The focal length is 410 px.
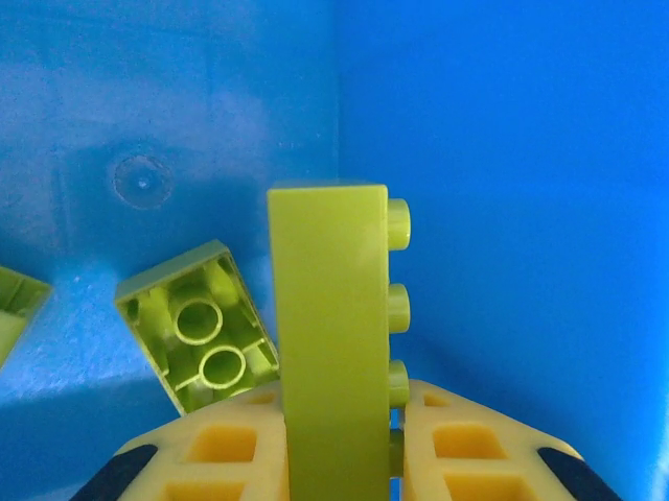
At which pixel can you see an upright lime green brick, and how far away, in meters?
(329, 334), 0.069 meters

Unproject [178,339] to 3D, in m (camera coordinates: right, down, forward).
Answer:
(-0.046, 0.026, 0.118)

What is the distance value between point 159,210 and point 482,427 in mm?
105

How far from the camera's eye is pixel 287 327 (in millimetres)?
68

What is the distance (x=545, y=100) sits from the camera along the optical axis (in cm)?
7.2

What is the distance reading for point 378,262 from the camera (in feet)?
0.22

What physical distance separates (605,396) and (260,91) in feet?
0.40

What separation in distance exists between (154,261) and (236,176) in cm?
3.7

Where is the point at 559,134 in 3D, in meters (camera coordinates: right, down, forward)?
(0.038, -0.020, 0.070)

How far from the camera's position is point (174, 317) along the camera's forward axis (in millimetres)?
110

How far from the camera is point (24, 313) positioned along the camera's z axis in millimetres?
97

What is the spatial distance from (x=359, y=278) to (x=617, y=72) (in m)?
0.05

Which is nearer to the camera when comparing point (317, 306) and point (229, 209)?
point (317, 306)

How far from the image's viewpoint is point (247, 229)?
0.449 ft

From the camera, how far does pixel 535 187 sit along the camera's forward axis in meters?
0.08

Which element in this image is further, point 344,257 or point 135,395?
point 135,395

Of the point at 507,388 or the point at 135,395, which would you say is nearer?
the point at 507,388

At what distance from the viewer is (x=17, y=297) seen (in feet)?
0.33
